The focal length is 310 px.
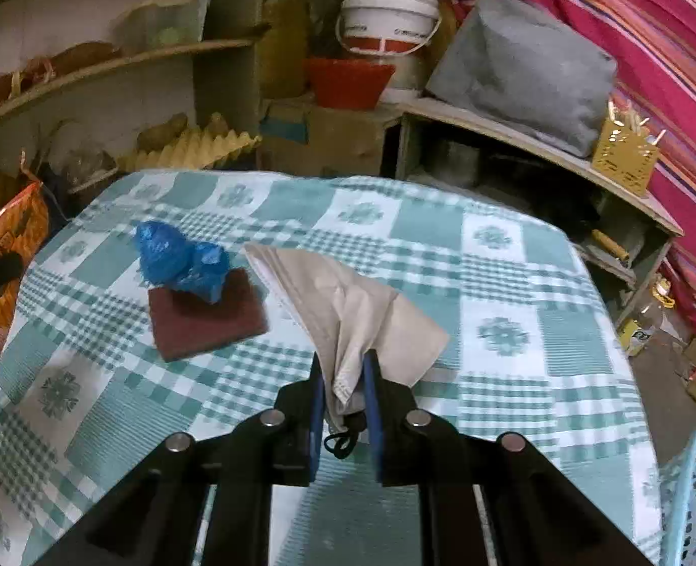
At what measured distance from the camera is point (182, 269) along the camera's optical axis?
0.176 m

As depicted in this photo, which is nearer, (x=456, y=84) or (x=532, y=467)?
(x=532, y=467)

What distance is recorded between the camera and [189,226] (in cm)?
31.5

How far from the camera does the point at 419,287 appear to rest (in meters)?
0.268

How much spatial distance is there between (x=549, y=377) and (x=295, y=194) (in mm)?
331

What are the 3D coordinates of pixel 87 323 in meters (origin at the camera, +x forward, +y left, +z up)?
(0.201, 0.229, -0.037)

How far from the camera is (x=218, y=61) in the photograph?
61.3 centimetres

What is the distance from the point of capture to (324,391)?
0.100 metres

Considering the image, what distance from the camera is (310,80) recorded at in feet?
2.157

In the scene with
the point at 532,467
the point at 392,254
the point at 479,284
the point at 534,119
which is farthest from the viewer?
the point at 534,119

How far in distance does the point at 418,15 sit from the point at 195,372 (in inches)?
37.52

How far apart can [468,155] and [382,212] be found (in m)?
0.513

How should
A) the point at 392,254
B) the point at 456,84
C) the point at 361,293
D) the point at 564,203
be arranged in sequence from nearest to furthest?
the point at 361,293, the point at 392,254, the point at 564,203, the point at 456,84

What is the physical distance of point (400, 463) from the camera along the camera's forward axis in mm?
64

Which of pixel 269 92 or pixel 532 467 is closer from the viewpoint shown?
pixel 532 467

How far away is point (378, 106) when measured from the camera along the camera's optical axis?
0.702 metres

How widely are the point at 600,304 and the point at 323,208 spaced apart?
1.116 ft

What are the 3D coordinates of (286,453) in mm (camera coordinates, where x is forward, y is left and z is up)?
(66, 15, -42)

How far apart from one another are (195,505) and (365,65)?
0.766 metres

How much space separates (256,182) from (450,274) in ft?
0.865

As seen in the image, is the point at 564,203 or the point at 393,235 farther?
the point at 564,203

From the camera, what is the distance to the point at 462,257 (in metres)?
0.305

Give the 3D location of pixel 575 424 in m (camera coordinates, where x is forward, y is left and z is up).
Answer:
(0.166, -0.168, -0.105)
